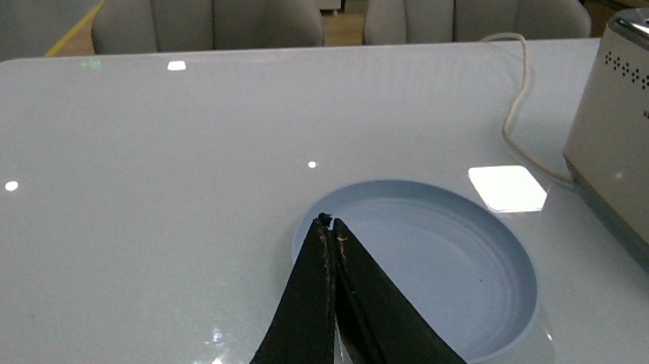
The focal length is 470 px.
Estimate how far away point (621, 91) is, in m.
0.428
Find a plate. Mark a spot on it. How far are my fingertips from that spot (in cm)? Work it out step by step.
Where the fingertips would meet: at (314, 216), depth ≈ 10.2 cm
Plate: at (449, 265), depth ≈ 41.0 cm
Forward = object depth - fingertip depth = 41.0 - 10.2 = 30.8 cm
Right of the fingertips ≈ 14.6 cm
Down from the fingertips ≈ 10.9 cm
Straight-line distance = sqrt(forward^2 + right^2 + down^2) = sqrt(30.8^2 + 14.6^2 + 10.9^2) = 35.8 cm
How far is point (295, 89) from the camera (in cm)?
72.6
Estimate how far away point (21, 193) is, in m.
0.514
